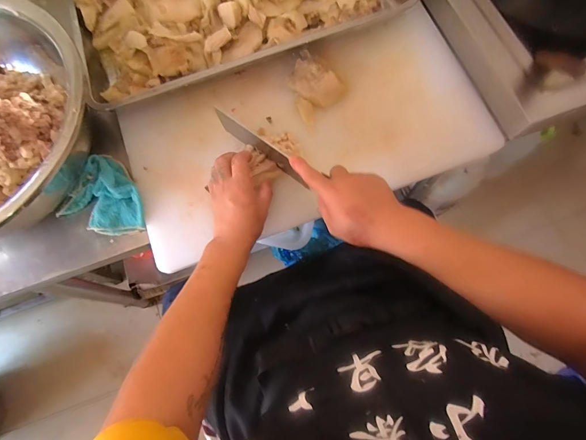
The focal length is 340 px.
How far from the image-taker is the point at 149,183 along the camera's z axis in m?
0.56

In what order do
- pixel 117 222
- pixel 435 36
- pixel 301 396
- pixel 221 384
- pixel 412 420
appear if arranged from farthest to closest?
pixel 435 36
pixel 117 222
pixel 221 384
pixel 301 396
pixel 412 420

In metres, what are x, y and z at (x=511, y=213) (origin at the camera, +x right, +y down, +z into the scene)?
(1.039, -0.031, 1.585)

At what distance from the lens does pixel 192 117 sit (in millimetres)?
582

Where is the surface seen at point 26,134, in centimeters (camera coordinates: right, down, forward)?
(-42.2, -13.4, 53.5)

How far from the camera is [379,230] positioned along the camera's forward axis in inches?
15.59

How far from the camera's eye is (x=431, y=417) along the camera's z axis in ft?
0.81

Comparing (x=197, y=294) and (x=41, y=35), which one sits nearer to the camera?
(x=197, y=294)

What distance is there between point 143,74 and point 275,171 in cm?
28.4

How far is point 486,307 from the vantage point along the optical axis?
0.36m

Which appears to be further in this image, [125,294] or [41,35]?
[125,294]

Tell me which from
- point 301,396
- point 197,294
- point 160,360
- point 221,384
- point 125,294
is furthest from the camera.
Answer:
point 125,294

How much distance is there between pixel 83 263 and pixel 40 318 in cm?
98.0

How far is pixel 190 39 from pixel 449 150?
46.8 cm

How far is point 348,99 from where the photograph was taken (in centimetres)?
58.1

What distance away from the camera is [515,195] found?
5.144 ft

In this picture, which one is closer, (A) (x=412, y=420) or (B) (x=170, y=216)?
(A) (x=412, y=420)

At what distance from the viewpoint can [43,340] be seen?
1.25m

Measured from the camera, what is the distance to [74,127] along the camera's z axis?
0.47 meters

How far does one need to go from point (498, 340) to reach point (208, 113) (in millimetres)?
540

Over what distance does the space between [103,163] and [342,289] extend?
44.6 cm

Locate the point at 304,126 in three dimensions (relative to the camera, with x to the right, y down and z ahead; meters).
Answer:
(0.019, -0.160, 0.573)

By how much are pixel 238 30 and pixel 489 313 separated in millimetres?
589
